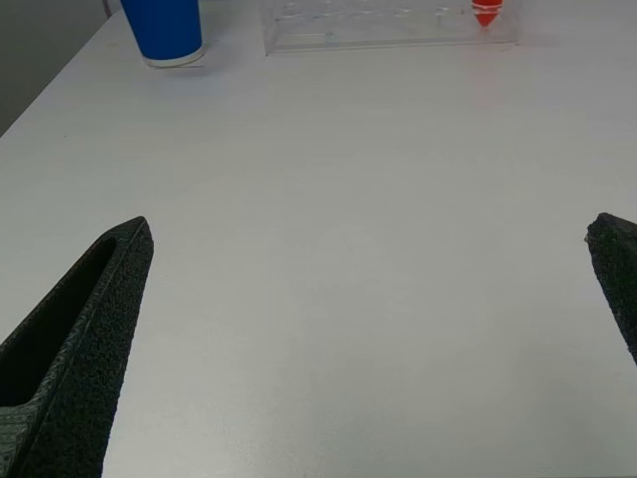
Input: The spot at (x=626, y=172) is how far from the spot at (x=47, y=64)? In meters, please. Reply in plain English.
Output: From the spot at (x=47, y=64) to the spot at (x=626, y=172) it is 0.759 meters.
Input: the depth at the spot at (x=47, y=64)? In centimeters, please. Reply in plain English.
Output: The depth of the spot at (x=47, y=64) is 79.7 centimeters.
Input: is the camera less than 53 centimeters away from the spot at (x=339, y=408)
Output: Yep.
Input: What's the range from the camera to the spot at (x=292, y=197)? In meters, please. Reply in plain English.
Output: The z-distance from the camera to the spot at (x=292, y=197) is 0.371 meters.
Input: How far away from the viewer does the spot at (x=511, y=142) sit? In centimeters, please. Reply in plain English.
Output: The spot at (x=511, y=142) sits 40.2 centimeters from the camera.
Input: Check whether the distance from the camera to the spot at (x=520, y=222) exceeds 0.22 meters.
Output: Yep.
